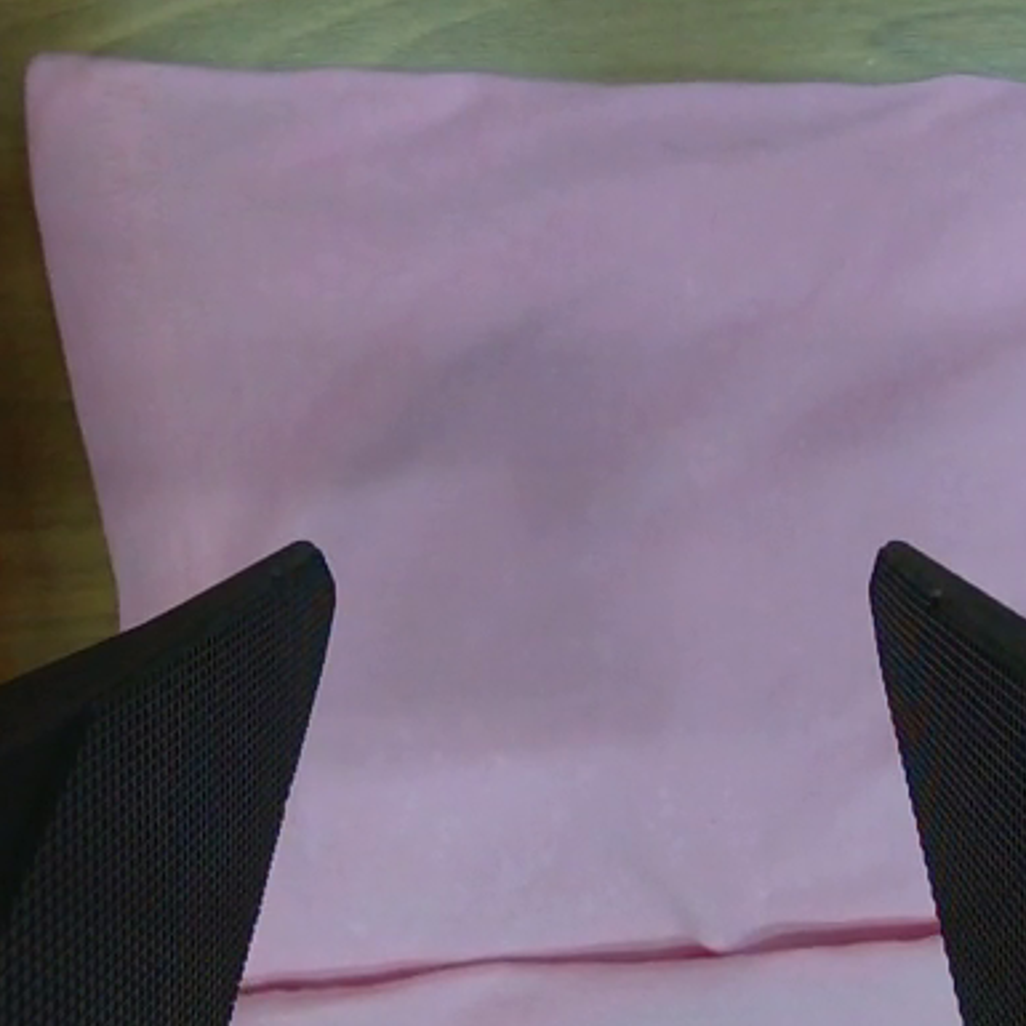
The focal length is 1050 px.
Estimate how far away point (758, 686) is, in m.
0.237
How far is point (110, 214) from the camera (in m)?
0.203
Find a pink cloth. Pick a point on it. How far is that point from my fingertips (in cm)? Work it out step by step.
Where the fingertips would meet: at (593, 568), depth: about 14.9 cm
Pink cloth: at (598, 369), depth: about 21.7 cm
Forward = object depth - fingertip depth = 21.7 - 14.9 = 6.8 cm
Right of the fingertips: about -0.2 cm
Down from the fingertips: about -3.3 cm
Straight-line distance = sqrt(forward^2 + right^2 + down^2) = sqrt(6.8^2 + (-0.2)^2 + (-3.3)^2) = 7.6 cm
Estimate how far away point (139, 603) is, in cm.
22.3
